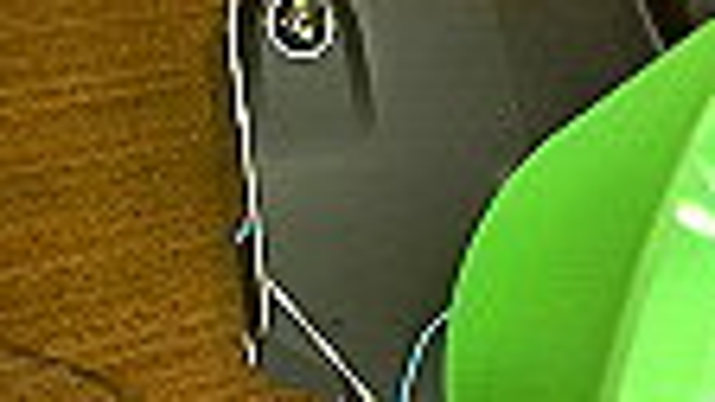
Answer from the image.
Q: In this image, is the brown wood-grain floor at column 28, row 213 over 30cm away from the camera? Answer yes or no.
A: yes
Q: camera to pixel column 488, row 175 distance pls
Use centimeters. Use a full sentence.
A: Pixel column 488, row 175 is at a depth of 46.0cm.
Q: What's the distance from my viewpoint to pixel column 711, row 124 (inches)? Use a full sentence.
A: Pixel column 711, row 124 is at a depth of 3.7in.
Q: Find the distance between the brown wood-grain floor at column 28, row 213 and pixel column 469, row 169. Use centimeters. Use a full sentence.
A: Taking depth into account, the brown wood-grain floor at column 28, row 213 and pixel column 469, row 169 are 52.3cm apart.
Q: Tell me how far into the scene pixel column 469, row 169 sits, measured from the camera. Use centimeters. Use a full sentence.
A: The distance between the lens and pixel column 469, row 169 is 45.9cm.
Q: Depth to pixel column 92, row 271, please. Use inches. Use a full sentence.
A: Pixel column 92, row 271 lies at roughly 27.1in from the camera.
